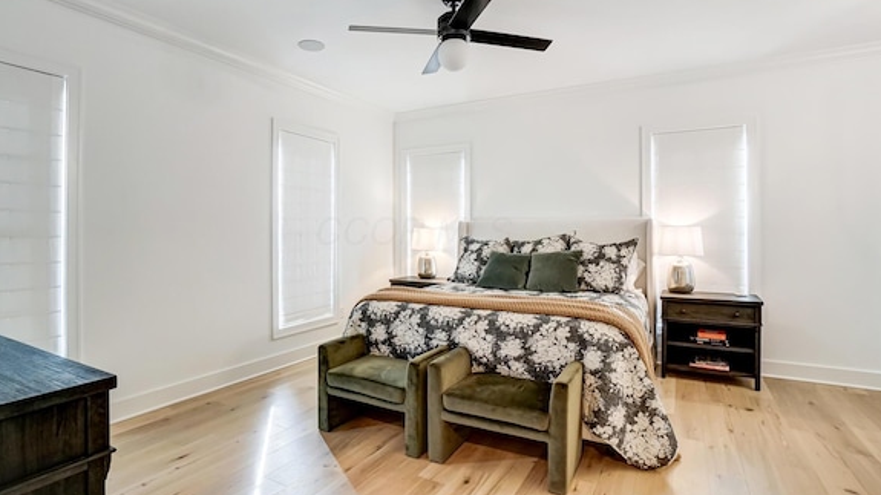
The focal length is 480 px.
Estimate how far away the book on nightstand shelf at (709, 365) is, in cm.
379.7
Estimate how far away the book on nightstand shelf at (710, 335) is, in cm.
380.9
